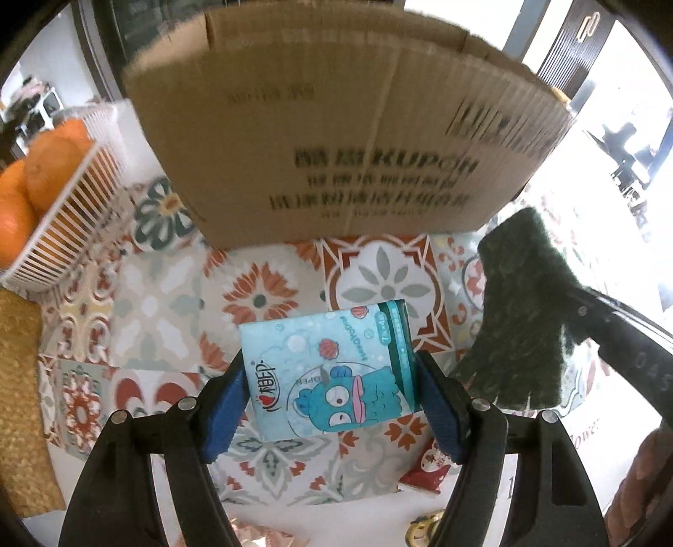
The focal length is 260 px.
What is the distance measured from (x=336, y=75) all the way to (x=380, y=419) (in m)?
0.14

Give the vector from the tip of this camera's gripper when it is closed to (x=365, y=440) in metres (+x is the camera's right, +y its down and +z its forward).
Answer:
(0.022, 0.069, 0.020)

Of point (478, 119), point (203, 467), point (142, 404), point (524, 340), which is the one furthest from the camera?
point (142, 404)

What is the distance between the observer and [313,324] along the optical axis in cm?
10.2

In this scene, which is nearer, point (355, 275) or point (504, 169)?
point (504, 169)

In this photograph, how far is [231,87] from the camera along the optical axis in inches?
2.67

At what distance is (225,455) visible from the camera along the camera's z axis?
0.452 ft

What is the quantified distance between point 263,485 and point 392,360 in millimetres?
131

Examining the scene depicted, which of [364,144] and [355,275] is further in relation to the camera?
[355,275]

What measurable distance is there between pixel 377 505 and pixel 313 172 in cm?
21.7

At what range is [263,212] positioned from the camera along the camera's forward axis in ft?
0.49

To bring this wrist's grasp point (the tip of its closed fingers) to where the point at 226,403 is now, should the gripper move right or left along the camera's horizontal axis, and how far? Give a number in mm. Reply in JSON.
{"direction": "left", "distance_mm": 37}

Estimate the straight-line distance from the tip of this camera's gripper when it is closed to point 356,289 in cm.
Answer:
6.7

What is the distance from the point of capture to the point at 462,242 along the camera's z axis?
212 millimetres

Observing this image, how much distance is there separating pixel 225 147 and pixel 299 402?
11.2cm

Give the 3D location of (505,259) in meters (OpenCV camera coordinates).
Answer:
(0.116, -0.018, 0.146)

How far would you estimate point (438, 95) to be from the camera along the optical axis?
79 millimetres

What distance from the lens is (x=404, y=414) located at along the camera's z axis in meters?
0.10

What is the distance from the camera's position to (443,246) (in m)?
0.21

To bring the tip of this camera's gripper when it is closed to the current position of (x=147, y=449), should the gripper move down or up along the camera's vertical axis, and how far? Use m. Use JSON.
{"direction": "down", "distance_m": 0.019}

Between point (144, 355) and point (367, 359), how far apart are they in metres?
0.17

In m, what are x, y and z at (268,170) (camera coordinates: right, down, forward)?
(-0.032, -0.057, 0.115)

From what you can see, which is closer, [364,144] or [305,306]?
[364,144]

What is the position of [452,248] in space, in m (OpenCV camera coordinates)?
(0.104, -0.033, 0.208)

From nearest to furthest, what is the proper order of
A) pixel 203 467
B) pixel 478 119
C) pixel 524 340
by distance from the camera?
pixel 203 467 → pixel 478 119 → pixel 524 340

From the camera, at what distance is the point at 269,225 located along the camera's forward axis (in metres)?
0.16
